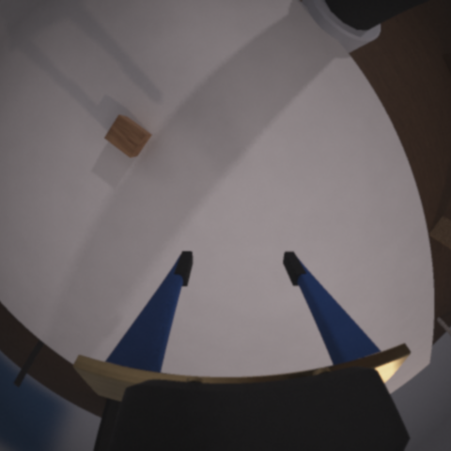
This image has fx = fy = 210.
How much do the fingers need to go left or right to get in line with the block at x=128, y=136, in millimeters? 93 mm left to line up with the block at x=128, y=136.
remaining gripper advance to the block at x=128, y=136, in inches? Roughly 2.3 in.
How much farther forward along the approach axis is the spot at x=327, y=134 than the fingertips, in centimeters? The spot at x=327, y=134 is 8.5 cm ahead.
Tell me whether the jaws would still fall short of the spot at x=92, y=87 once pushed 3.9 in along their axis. No.
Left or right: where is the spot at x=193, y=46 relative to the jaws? Left, I think.
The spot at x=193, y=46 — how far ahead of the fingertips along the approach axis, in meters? I'd say 0.079 m.
